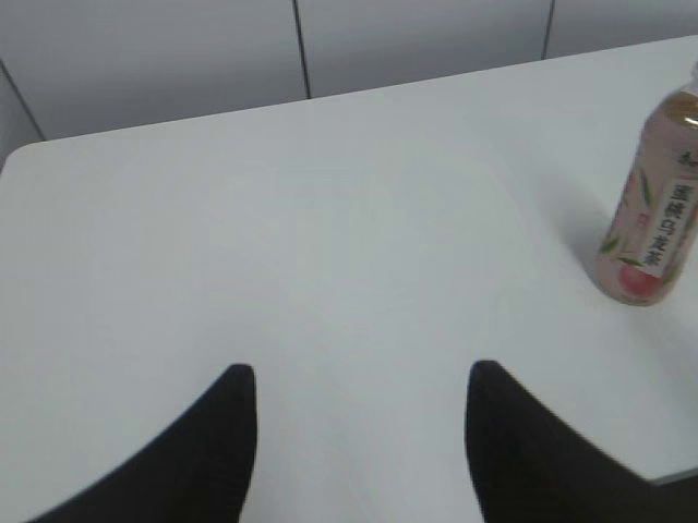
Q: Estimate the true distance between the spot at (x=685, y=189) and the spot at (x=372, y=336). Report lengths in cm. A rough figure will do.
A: 25 centimeters
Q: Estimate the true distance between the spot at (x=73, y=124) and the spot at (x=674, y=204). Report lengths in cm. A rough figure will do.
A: 74 centimeters
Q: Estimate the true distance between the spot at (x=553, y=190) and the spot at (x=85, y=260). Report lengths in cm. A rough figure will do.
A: 48 centimeters
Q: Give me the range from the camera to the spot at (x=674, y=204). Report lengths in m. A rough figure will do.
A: 0.38 meters
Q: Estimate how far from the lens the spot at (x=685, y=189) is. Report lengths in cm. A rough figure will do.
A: 37 centimeters
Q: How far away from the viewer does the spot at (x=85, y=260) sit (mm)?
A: 530 millimeters
